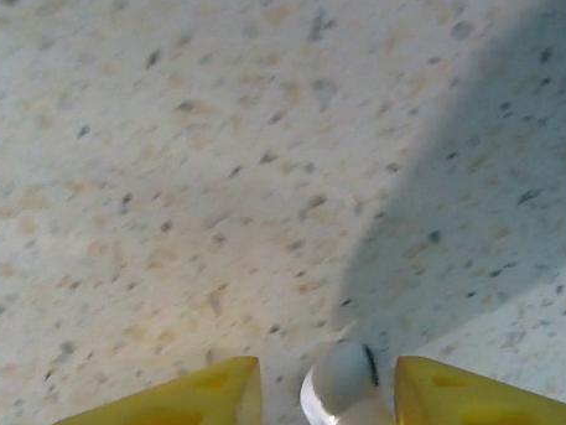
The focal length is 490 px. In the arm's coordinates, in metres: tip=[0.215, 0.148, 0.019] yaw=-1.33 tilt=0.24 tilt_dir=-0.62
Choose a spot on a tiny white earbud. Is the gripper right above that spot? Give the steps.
Tiny white earbud: pixel (346, 407)
Where the gripper would land: (325, 372)
Offset right in the picture: about 0.003 m
Offset up in the picture: about -0.005 m
Picture right, in the arm's axes = (cos(yaw), sin(yaw)) = (cos(-1.33), sin(-1.33)) = (0.238, -0.971)
Picture up, in the arm's axes = (-sin(yaw), cos(yaw)) = (0.971, 0.238)
Move = offset right * picture right + offset up * picture up = 0.003 * (0.238, -0.971) + (-0.005) * (0.971, 0.238) = (-0.004, -0.004) m
New position = tip + move = (0.215, 0.148) + (-0.004, -0.004) = (0.211, 0.144) m
Distance to move = sqrt((-0.004)^2 + (-0.004)^2) = 0.006 m
Lined up (within 0.02 m)? 0.006 < 0.02, so yes
